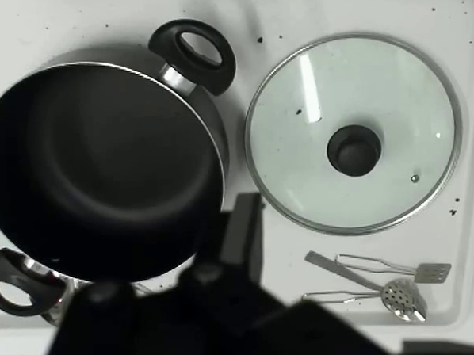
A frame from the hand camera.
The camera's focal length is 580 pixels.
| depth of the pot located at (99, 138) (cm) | 68.1 |
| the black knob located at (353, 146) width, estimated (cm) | 6.1 |
